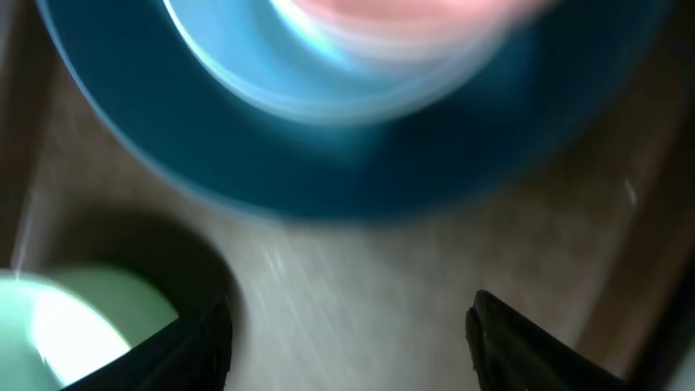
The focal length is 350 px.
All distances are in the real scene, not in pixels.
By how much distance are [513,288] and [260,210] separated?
11.6 centimetres

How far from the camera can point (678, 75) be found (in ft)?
0.456

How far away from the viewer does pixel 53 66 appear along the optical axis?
0.170 meters

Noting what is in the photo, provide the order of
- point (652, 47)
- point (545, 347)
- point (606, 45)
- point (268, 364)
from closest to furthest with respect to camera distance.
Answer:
point (545, 347)
point (606, 45)
point (652, 47)
point (268, 364)

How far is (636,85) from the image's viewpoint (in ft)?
0.463

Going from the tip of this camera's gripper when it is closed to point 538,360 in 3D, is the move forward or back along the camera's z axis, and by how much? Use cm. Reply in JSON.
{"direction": "back", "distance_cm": 3.4}

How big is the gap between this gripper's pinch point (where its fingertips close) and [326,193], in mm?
48

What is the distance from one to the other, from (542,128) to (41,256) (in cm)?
24.0

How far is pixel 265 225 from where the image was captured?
0.167 meters

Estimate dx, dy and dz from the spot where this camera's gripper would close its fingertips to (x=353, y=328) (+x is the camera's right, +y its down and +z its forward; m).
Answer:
(0.005, 0.029, 0.073)

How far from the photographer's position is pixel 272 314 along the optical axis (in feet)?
0.565

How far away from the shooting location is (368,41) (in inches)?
5.85

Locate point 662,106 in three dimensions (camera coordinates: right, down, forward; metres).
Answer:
(0.128, -0.035, 0.141)

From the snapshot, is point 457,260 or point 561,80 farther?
point 457,260

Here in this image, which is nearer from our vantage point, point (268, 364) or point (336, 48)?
point (336, 48)

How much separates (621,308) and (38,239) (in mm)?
281

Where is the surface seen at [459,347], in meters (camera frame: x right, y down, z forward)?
(0.054, 0.071, 0.162)

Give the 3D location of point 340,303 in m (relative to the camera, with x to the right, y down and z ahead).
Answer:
(-0.002, 0.052, 0.167)

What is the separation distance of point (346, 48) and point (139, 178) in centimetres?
11.8

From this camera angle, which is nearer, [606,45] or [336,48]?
[606,45]

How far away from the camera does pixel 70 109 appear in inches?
6.82

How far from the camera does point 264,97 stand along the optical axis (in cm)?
15.6

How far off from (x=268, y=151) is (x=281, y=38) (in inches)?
2.01

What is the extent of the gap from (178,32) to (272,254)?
0.107 meters

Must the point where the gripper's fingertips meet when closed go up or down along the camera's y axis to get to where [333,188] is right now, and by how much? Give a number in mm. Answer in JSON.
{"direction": "up", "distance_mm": 37}

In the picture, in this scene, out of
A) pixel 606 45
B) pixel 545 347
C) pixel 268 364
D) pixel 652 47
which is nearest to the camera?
pixel 545 347

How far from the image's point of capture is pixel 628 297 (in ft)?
0.481
